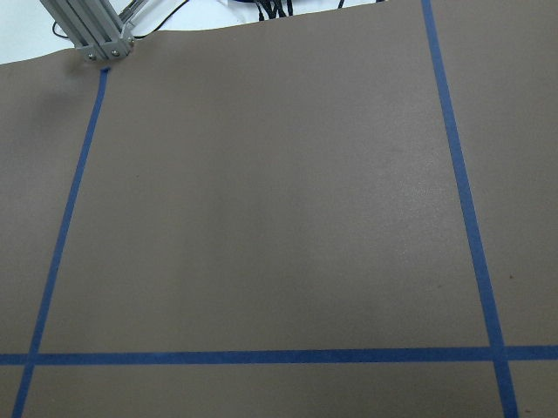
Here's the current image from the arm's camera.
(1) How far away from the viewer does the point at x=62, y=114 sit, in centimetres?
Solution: 50 centimetres
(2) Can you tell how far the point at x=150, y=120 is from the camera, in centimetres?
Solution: 47 centimetres
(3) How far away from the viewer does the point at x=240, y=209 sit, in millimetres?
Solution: 393 millimetres
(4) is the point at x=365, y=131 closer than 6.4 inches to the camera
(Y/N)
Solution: N
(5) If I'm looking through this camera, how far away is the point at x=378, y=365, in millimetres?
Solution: 307 millimetres
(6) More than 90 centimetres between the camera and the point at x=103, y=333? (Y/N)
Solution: N
